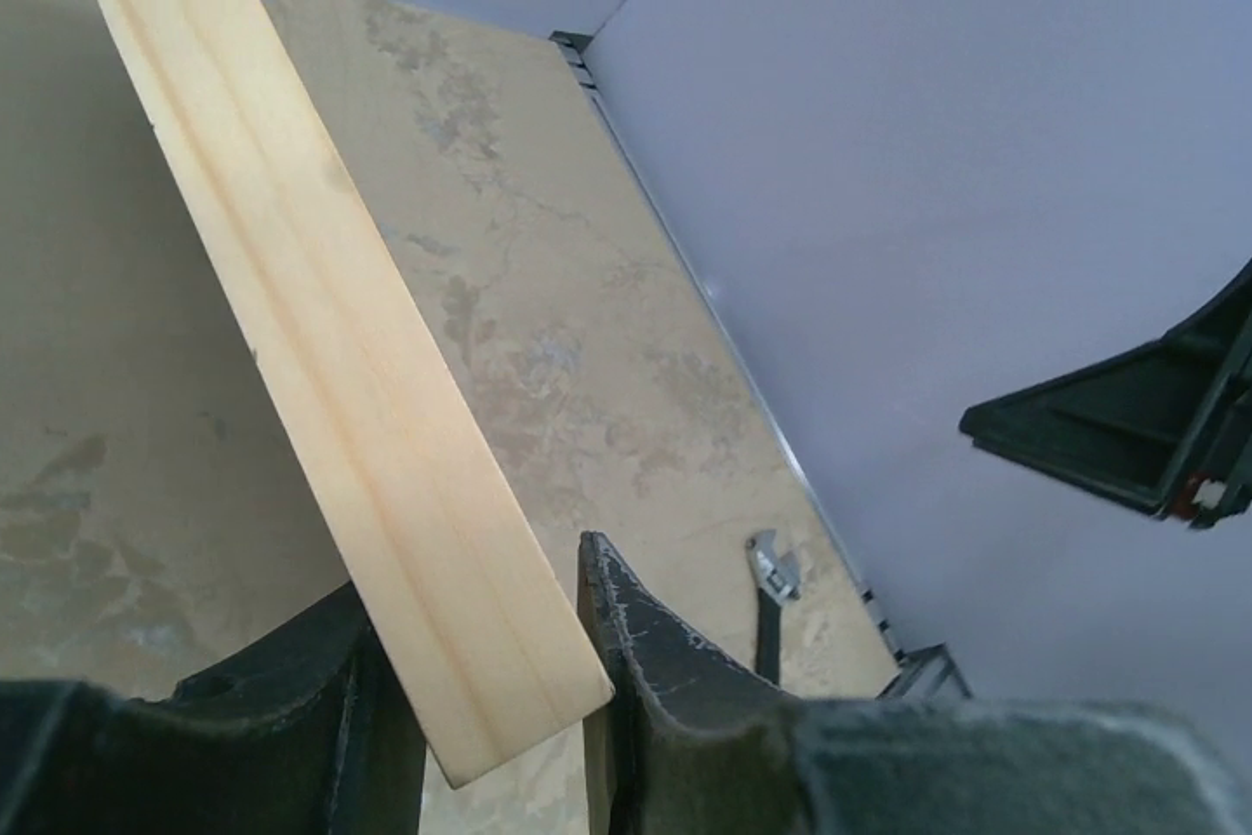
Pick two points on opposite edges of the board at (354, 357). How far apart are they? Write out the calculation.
Actual size: about 2.1 cm
Edge pixels: (272, 396), (425, 325)
Apparent size = sqrt((425 - 272)^2 + (396 - 325)^2) = 169 px
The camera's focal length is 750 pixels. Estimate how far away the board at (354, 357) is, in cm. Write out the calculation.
Depth = focal length * actual size / apparent size = 750 * 2.1 / 169 = 9.3 cm
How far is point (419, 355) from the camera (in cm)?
9.7
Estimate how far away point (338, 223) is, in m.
0.099
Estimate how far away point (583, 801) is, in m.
0.406
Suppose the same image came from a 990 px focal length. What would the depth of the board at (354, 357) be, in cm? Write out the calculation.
Depth = focal length * actual size / apparent size = 990 * 2.1 / 169 = 12.3 cm
